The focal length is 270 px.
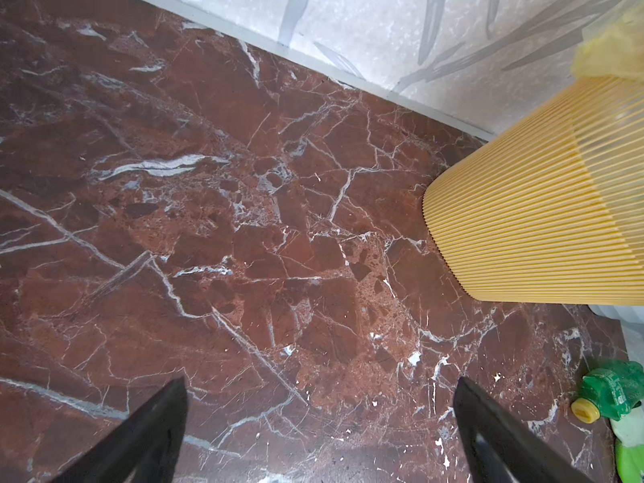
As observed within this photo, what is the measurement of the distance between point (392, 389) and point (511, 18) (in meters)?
0.483

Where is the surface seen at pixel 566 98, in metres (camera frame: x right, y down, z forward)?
(0.229, -0.125, 0.254)

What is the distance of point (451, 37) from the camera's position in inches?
15.41

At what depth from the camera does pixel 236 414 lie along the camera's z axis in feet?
0.869

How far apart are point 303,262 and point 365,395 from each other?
0.164 meters

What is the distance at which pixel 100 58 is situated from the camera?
28.4 cm

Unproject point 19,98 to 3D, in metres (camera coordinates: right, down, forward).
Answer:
(-0.281, -0.124, 0.249)

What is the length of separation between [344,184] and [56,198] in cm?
30.4

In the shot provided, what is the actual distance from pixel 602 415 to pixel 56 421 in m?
0.784

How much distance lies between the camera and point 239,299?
0.288 metres

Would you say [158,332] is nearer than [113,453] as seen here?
No

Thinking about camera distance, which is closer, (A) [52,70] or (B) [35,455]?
(B) [35,455]

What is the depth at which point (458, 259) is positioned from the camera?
394mm

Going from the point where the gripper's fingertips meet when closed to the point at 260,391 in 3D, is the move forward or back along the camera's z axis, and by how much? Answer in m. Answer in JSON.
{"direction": "forward", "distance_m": 0.184}

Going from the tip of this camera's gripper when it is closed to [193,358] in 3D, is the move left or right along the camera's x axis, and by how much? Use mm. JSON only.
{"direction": "left", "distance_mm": 123}

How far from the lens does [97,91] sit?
0.906ft

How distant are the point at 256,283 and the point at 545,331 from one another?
51.0 cm

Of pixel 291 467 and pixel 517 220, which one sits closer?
pixel 291 467

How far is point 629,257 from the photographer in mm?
236

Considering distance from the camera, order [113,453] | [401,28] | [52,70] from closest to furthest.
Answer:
[113,453]
[52,70]
[401,28]

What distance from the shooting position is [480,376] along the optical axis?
1.305 feet

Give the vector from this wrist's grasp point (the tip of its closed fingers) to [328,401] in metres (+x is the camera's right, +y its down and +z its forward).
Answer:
(0.008, 0.117, 0.209)

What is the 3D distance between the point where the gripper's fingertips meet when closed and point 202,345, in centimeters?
21.2

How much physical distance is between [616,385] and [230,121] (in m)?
0.720

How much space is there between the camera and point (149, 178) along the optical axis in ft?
0.912

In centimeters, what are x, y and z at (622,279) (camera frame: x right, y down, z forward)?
(27.5, 3.3, 25.0)

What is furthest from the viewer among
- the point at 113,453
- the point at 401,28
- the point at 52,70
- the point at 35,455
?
the point at 401,28
